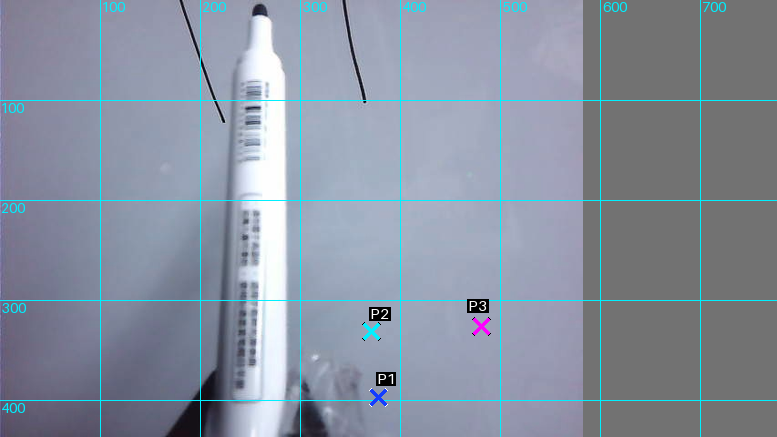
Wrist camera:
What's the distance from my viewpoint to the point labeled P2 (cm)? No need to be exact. 33 centimeters
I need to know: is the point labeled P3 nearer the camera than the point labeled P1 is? yes
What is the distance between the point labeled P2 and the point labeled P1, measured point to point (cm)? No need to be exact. 7 centimeters
